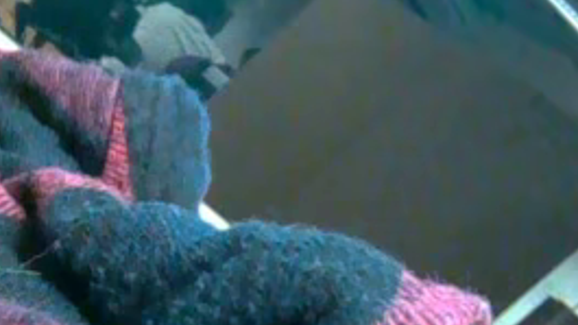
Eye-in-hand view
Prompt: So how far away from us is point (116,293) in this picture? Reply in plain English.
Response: Point (116,293) sits 79 mm from the camera.

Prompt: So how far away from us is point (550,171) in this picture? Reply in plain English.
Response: Point (550,171) sits 886 mm from the camera.

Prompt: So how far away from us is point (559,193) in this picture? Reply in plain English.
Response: Point (559,193) sits 869 mm from the camera.

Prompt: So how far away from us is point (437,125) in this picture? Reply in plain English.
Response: Point (437,125) sits 916 mm from the camera.

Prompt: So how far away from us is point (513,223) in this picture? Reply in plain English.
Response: Point (513,223) sits 855 mm from the camera.

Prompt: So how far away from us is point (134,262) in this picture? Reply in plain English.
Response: Point (134,262) sits 79 mm from the camera.

